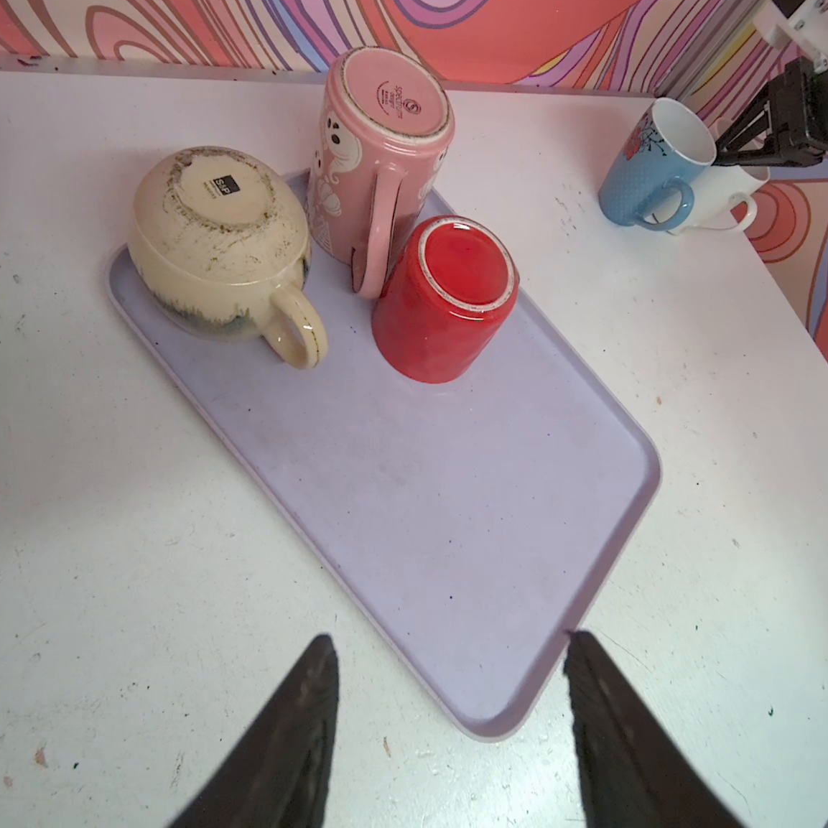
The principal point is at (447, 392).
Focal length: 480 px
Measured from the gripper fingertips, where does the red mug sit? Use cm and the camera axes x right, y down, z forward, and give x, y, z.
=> (-0.1, -10.7, 21.3)
